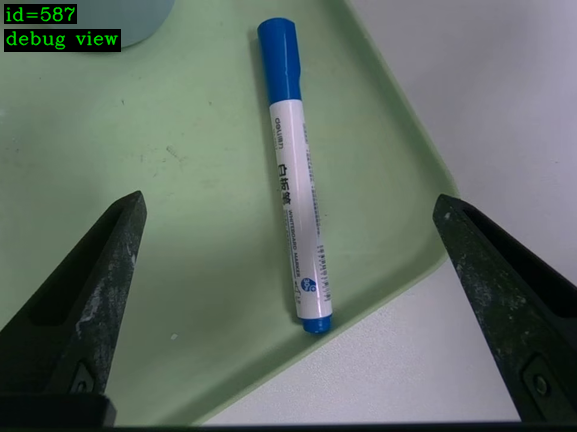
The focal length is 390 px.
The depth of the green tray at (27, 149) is 6.7 inches.
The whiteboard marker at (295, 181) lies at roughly 6.9 inches from the camera.
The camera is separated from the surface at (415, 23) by 8.0 inches.
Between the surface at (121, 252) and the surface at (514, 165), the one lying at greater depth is the surface at (514, 165).
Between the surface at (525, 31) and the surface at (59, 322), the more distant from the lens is the surface at (525, 31).
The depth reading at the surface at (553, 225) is 8.4 inches.
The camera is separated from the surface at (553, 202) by 8.4 inches.
